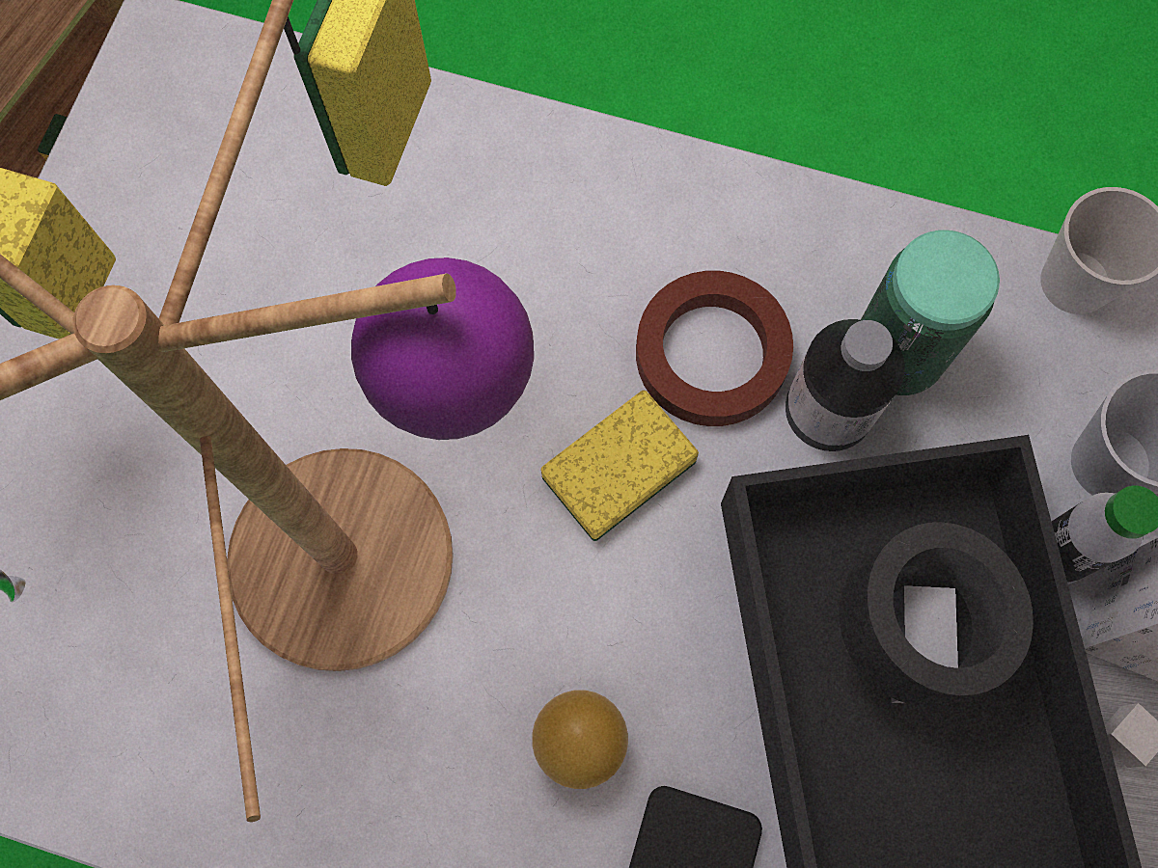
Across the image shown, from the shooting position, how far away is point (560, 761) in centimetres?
78.9

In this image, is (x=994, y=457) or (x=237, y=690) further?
(x=994, y=457)

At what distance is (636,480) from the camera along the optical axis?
34.46 inches

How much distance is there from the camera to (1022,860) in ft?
2.69

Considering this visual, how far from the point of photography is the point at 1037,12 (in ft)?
5.83

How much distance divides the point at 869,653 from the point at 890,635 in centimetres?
2.2

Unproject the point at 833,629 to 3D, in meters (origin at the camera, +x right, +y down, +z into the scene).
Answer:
(0.176, 0.135, 0.864)

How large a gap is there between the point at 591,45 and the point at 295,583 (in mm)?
1134

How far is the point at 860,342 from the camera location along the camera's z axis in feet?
2.58

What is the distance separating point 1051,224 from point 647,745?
1.13m

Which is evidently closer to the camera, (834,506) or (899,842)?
(899,842)

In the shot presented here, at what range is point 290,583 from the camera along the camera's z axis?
867 millimetres

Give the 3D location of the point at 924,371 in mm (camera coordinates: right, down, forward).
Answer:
(239, -43, 863)

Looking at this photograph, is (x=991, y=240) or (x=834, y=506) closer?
(x=834, y=506)

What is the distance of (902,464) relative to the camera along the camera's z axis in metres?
0.83

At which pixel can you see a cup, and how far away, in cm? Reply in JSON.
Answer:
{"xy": [1105, 246], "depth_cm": 92.8}

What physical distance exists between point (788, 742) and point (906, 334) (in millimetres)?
273

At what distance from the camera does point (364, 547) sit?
2.868ft
